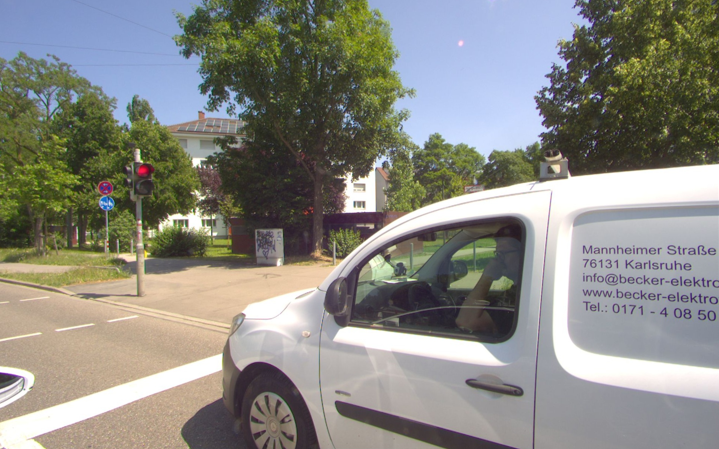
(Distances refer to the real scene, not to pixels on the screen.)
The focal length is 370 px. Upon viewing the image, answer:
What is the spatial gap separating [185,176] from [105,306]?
24284 millimetres

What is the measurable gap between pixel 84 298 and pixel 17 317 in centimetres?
218

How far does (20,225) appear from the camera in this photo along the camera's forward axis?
1301 inches

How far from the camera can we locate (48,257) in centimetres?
1722

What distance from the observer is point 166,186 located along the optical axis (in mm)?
28831

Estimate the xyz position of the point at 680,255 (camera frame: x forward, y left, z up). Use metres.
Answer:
(1.33, -1.16, -0.11)

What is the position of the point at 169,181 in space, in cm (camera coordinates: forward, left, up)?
(2935, 1511, 329)

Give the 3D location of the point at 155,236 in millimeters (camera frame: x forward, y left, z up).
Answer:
(19886, 10995, -617)

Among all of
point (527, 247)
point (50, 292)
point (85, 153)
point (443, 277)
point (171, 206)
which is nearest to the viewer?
point (527, 247)

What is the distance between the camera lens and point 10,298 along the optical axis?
8529mm

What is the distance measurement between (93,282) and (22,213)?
107 feet

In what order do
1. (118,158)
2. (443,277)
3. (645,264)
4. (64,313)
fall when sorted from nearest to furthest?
1. (645,264)
2. (443,277)
3. (64,313)
4. (118,158)

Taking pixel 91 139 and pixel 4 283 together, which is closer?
pixel 4 283

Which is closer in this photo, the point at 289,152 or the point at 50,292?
the point at 50,292

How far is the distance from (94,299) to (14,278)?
222 inches

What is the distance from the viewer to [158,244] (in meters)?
19.5

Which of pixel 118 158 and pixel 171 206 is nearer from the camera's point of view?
pixel 171 206

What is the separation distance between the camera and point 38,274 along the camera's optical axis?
1256cm

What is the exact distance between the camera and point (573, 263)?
1494mm

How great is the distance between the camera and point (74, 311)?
715 cm

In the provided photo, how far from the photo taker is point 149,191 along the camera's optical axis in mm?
8598

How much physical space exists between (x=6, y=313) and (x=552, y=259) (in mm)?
9424

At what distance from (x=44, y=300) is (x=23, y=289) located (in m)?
2.53
